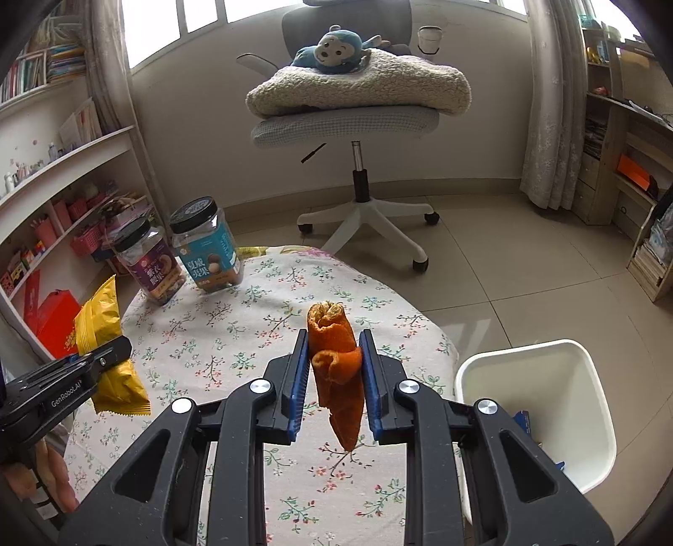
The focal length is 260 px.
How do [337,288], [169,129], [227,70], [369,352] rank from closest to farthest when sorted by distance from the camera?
[369,352] < [337,288] < [227,70] < [169,129]

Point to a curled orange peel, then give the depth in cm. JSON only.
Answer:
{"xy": [338, 378], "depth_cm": 9.5}

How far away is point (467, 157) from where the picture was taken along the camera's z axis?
43.54 inches

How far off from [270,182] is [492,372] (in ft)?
4.074

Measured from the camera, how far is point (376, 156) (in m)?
1.145

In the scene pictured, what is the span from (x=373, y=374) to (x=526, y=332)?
2.297 feet

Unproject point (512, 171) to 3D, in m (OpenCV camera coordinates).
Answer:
(0.970, -0.568, 1.112)

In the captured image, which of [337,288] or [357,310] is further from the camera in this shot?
[337,288]

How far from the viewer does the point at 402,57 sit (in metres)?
0.496

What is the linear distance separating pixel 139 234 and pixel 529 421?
30.79 inches

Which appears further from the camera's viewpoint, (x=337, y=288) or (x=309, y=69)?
(x=309, y=69)

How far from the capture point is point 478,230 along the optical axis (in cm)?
93.5

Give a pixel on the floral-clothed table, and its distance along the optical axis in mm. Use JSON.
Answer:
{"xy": [235, 353], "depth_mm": 344}

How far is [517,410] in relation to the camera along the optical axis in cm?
32.2

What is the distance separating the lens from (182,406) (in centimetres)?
6.0

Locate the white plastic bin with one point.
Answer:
[547,403]

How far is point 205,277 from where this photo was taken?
0.431m

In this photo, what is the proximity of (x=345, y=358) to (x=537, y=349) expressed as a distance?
1.042ft

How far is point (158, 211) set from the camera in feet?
3.807

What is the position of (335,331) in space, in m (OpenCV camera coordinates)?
(0.000, 0.023, 0.103)
